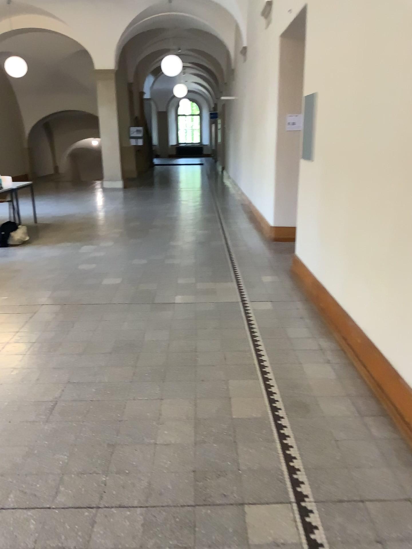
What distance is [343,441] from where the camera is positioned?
7.46 feet

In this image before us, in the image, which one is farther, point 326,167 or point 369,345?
point 326,167

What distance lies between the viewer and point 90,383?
283cm

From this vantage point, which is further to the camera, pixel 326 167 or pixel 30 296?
pixel 30 296

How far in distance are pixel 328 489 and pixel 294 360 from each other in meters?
1.19

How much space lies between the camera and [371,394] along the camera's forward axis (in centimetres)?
267

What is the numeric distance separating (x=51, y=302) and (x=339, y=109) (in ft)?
9.71

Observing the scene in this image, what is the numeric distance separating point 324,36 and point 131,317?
2.88 m

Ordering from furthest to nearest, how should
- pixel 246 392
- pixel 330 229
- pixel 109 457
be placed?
1. pixel 330 229
2. pixel 246 392
3. pixel 109 457

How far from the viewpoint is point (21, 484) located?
201 centimetres

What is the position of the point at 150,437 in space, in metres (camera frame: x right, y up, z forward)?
(-0.28, -0.86, 2.33)

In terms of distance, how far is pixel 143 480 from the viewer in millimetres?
2035

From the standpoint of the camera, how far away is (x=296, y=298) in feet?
14.2

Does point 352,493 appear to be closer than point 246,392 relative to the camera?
Yes

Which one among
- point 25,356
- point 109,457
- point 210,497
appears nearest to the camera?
point 210,497

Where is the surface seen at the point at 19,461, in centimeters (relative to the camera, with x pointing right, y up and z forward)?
(-88, -91, 216)

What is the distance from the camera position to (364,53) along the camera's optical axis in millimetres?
2816

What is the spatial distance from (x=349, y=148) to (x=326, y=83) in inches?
34.7

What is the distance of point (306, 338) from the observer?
3.46 metres

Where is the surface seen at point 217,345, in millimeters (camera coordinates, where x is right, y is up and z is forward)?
(85, -564, 3354)

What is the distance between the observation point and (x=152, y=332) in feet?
11.7

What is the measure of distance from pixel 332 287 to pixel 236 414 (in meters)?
1.51

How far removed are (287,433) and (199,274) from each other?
9.17ft
